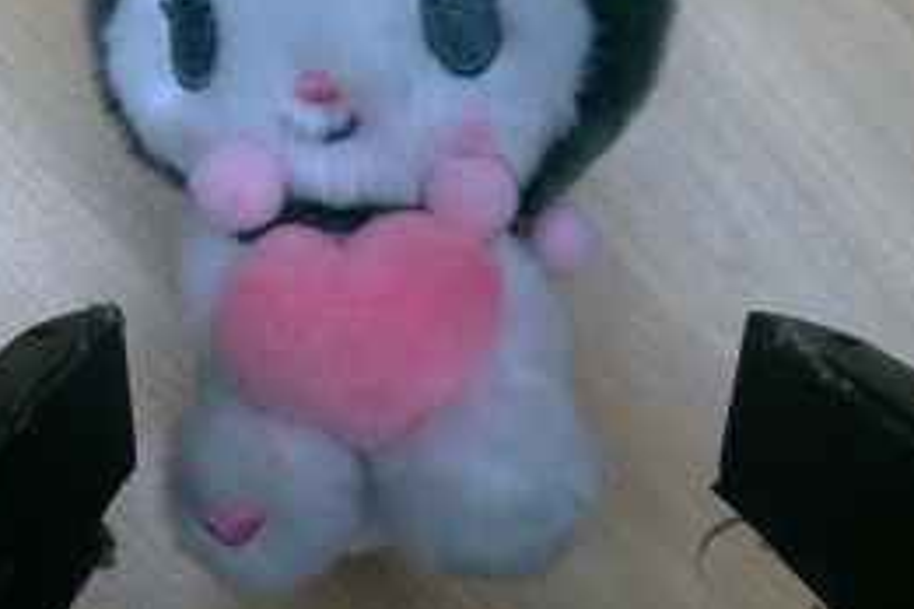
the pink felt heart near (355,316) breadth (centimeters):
2.8
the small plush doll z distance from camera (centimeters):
8.6
